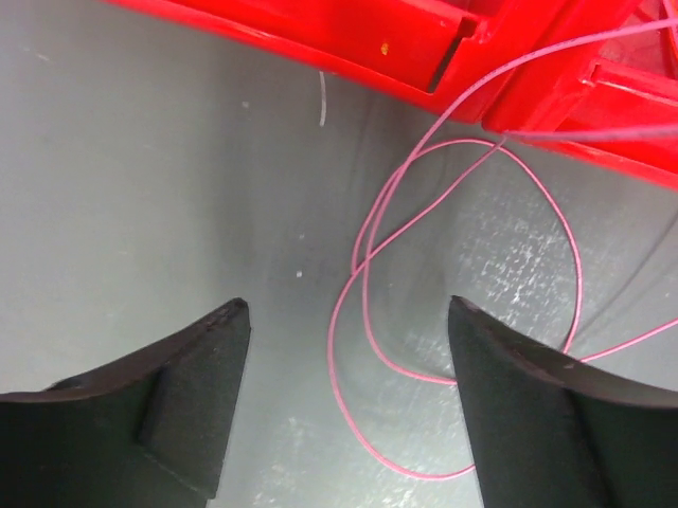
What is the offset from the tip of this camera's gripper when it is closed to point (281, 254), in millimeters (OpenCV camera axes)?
(-25, -19, 8)

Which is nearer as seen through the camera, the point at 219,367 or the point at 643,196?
the point at 219,367

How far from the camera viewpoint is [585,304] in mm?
155

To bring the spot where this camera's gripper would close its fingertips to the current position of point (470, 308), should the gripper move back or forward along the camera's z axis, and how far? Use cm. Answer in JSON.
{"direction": "back", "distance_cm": 2.0}

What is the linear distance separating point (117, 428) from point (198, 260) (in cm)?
10.0

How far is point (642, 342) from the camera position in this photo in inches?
6.22

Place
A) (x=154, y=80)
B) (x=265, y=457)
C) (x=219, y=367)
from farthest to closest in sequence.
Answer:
(x=265, y=457)
(x=154, y=80)
(x=219, y=367)

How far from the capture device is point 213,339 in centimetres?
11.0

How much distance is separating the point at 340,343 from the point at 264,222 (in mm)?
57

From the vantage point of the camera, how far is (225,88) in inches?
5.55

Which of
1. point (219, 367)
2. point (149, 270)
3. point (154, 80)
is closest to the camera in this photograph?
point (219, 367)

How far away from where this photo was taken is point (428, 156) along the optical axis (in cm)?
14.3

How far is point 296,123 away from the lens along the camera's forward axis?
0.469ft

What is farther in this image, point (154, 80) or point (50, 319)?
point (50, 319)

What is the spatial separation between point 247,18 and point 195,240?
0.277ft

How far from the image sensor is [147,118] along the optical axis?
146 mm

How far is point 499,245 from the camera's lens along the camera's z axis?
0.494 ft

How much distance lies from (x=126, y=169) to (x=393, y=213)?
0.100 metres

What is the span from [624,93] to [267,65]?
0.340 feet

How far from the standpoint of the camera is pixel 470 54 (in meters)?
0.090

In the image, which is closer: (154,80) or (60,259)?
(154,80)

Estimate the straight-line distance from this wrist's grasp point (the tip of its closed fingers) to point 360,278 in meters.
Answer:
0.014

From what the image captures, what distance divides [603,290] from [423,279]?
0.067 m

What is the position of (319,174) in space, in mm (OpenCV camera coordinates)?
(-9, -29, 147)

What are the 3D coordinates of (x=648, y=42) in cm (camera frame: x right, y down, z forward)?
(9.3, -6.5, 12.5)

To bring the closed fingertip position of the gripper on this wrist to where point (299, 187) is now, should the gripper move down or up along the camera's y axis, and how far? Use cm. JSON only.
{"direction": "up", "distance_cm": 4.3}

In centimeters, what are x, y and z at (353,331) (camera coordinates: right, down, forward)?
(0.4, 3.1, 16.5)
